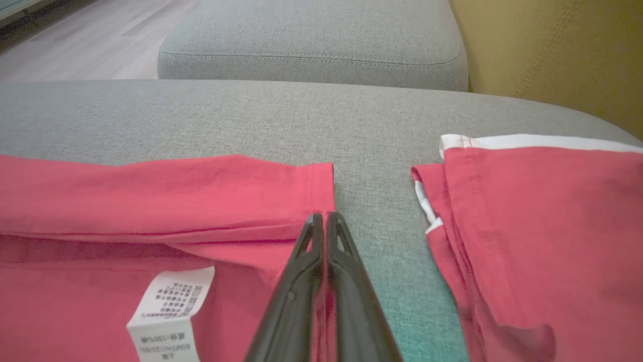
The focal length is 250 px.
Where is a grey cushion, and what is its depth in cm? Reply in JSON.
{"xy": [311, 39], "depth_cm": 37.5}
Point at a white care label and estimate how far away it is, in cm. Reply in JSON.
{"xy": [166, 311], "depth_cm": 9.6}
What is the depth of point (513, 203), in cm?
12.0
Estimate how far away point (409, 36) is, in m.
0.367
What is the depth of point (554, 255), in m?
0.097
